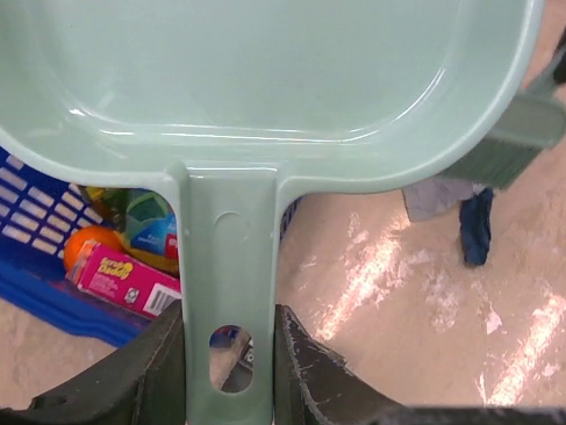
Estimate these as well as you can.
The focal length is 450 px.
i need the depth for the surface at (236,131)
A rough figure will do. About 14 cm
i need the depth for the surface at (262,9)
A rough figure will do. About 13 cm
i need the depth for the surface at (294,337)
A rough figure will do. About 11 cm
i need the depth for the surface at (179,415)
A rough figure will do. About 11 cm
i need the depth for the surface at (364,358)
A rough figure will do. About 49 cm
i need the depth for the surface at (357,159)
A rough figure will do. About 13 cm
